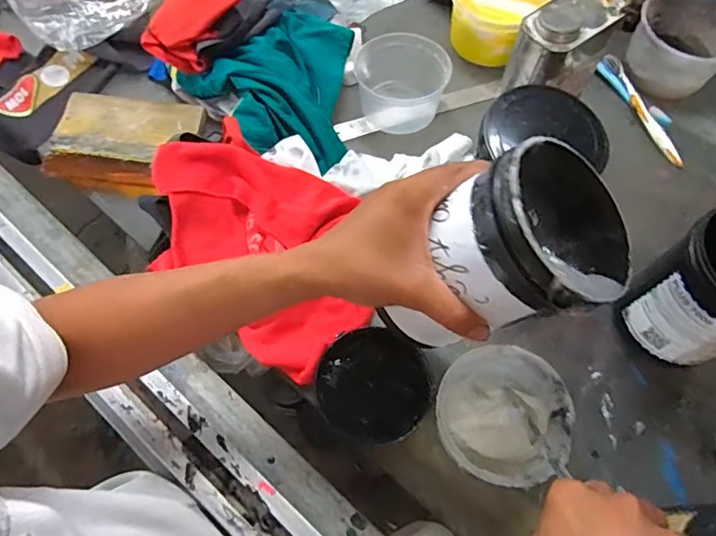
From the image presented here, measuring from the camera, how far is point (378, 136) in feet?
2.171

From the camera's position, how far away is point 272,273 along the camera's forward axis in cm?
34.8

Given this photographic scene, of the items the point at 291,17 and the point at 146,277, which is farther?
the point at 291,17

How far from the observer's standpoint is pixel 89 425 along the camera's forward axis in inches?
34.81

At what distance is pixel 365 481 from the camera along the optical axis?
120.5cm

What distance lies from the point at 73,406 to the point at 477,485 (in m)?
0.706

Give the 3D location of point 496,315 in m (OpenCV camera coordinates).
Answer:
(0.090, 0.031, 0.341)

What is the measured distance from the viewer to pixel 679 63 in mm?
642

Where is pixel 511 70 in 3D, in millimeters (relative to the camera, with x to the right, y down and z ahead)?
(170, -219, 574)

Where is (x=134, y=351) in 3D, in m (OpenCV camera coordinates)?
(-0.159, 0.059, 0.371)

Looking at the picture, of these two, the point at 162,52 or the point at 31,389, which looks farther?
the point at 162,52

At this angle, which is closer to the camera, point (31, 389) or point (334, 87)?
point (31, 389)

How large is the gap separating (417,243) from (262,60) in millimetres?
379

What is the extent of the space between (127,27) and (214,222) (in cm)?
34.0

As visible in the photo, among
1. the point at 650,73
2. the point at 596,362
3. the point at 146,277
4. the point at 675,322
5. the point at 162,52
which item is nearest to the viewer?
the point at 146,277

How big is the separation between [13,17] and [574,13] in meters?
0.747

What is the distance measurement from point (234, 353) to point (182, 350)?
970mm

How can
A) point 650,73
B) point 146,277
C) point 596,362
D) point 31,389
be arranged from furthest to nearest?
point 650,73 → point 596,362 → point 146,277 → point 31,389

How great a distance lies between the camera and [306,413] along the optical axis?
1.250m

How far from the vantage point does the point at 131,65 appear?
0.696m

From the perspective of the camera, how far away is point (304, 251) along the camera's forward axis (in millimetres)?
352

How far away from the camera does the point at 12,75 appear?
67.5 cm

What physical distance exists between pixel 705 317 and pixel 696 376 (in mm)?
132
